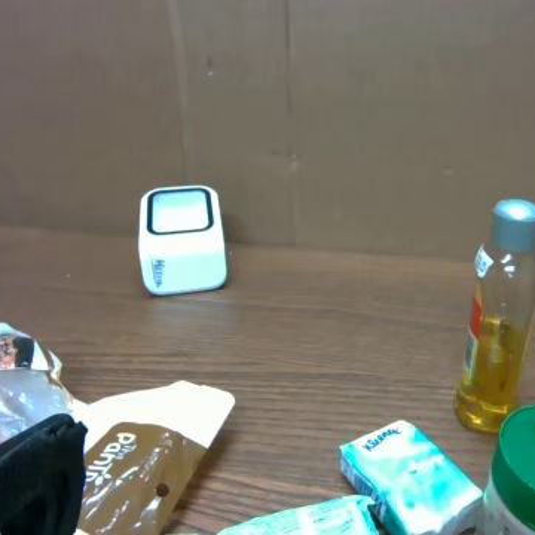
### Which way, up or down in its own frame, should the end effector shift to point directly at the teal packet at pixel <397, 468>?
down

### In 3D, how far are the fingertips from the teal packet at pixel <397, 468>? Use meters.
0.209 meters

